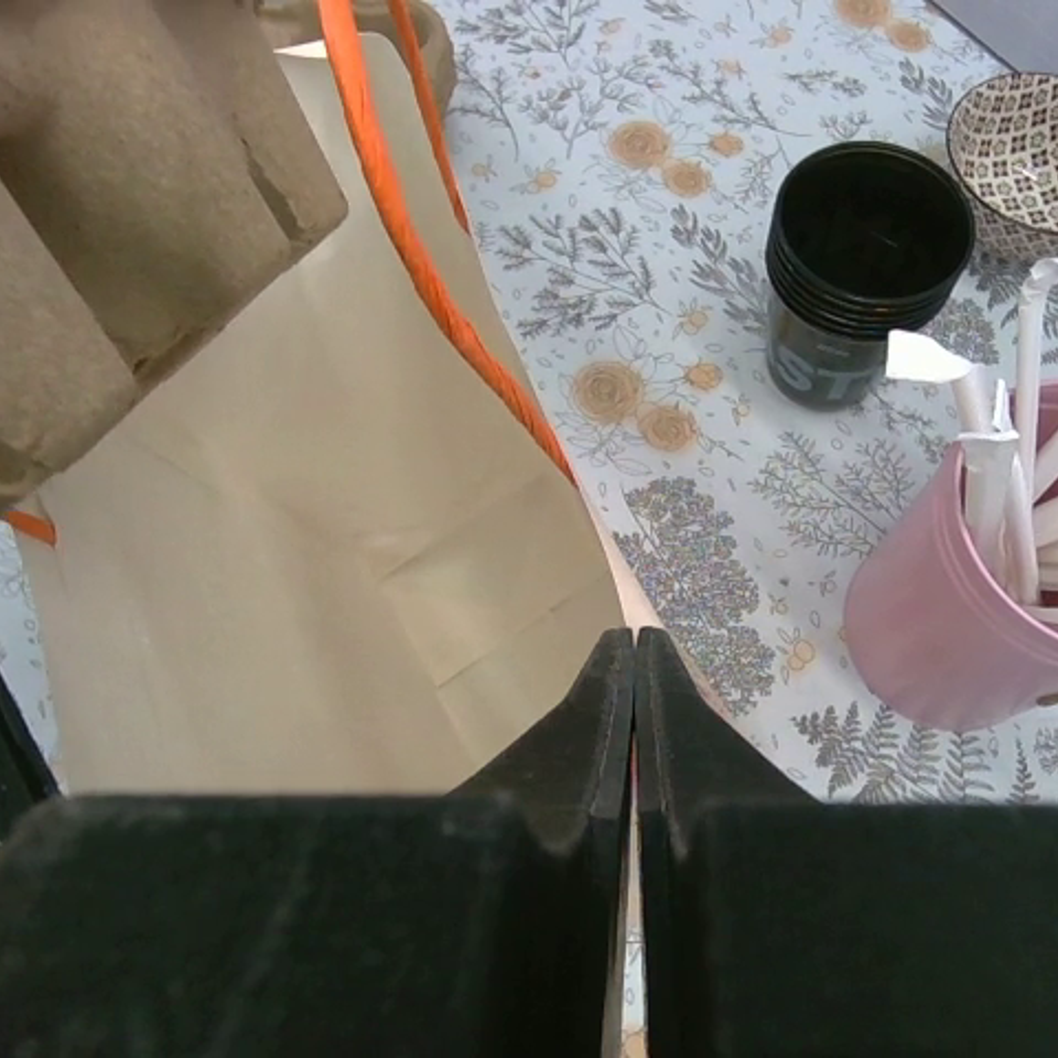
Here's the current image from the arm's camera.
The picture puts the lidless black cup at a depth of 439 mm.
The lidless black cup measures 89 mm across.
